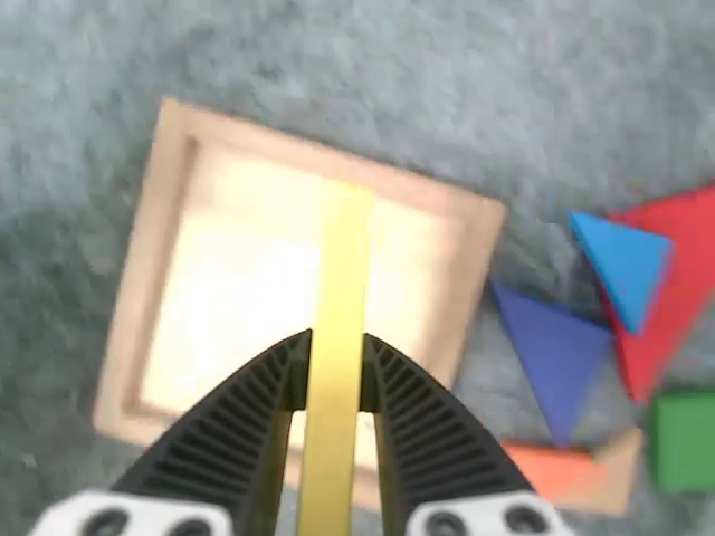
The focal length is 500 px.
Give me the range from the camera to the tray at (151, 240). Use cm. Number only.
=> 17.8
What depth does the camera see the light blue triangle at (623, 266) at (cm)? Number only.
=> 17.2
What's the z-distance of the surface at (321, 485) from the camera (cm)? Number only.
=> 10.6
Find the depth of the dark blue triangle at (553, 345). Use cm. Number only.
=> 18.3
Compute the depth of the surface at (358, 251) in camera coordinates. Use cm. Number only.
=> 11.9
I'm trying to figure out if the surface at (287, 37) or the surface at (349, 382) is closer to the camera. Which?
=> surface at (349, 382)
Say the depth of the surface at (600, 95). Use cm. Number only.
=> 18.0
